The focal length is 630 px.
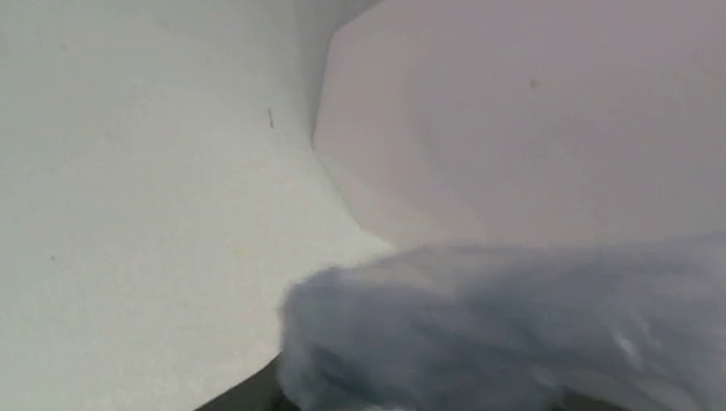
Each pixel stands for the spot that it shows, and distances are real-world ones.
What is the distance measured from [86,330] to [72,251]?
0.040m

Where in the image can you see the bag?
(675, 359)

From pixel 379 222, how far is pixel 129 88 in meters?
0.151

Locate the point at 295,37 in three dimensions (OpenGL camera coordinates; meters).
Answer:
(-0.035, 0.090, -0.352)

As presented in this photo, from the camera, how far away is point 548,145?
17.7 centimetres

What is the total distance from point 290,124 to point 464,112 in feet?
0.522

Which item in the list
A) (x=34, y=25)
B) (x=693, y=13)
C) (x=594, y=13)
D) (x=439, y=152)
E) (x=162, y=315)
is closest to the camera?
(x=693, y=13)

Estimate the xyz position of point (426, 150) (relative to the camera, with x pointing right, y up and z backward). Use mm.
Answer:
(25, 21, -241)

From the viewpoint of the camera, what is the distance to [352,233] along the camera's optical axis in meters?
0.383

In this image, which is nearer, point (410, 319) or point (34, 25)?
point (410, 319)

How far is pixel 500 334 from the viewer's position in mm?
118

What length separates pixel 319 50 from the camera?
0.359 m

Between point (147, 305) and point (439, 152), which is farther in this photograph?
point (147, 305)

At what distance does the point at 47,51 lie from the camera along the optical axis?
299 mm

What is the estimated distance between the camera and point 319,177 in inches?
14.50

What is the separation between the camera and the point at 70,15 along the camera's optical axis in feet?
0.990

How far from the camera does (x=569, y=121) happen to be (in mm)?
168

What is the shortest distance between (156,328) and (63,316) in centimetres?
4.4
